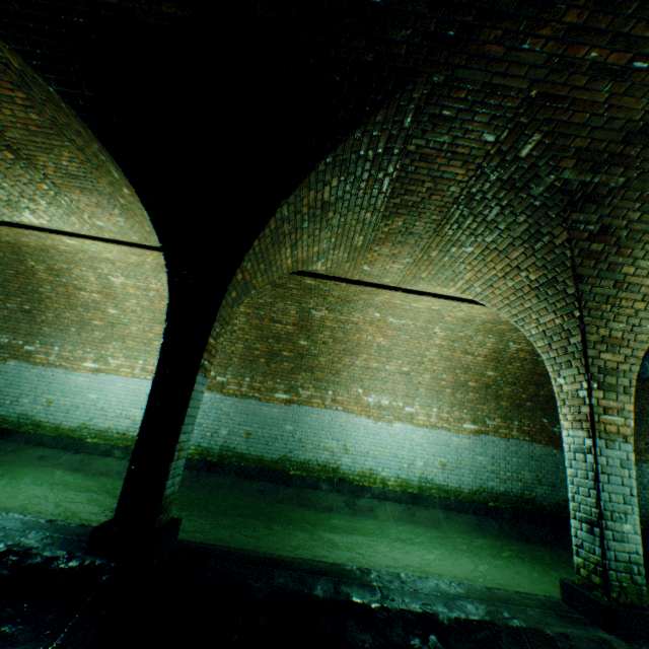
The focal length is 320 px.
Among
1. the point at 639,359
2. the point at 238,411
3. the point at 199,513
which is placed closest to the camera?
the point at 639,359

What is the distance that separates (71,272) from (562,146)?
385 inches

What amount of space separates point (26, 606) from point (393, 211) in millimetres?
5308

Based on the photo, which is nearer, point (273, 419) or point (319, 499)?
point (319, 499)

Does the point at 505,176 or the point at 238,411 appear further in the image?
the point at 238,411

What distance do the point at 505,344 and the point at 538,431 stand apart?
8.72 feet

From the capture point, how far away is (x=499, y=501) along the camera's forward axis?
319 inches

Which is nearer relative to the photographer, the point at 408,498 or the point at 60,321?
the point at 408,498

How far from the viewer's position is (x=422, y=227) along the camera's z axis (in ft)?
15.4

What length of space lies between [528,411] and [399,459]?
3.77 m

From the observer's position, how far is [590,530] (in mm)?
3564

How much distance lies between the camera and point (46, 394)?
8.15 metres

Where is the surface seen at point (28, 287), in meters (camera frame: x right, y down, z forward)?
(-7.55, -0.95, 8.29)

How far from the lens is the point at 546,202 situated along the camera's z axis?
11.4ft

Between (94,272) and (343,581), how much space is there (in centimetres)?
834

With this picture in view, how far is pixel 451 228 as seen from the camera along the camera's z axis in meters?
4.54

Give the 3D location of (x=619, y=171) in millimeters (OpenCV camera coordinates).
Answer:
(2840, -1472, 3129)

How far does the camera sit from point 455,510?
788 centimetres

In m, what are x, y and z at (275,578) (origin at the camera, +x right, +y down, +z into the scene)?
(-0.48, 2.46, 3.14)

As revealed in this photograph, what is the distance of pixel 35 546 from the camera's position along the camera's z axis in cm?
302

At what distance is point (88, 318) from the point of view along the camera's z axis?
8.48 meters

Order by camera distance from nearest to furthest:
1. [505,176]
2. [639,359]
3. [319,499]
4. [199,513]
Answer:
[505,176] < [639,359] < [199,513] < [319,499]

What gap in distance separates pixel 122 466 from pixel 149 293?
4106mm
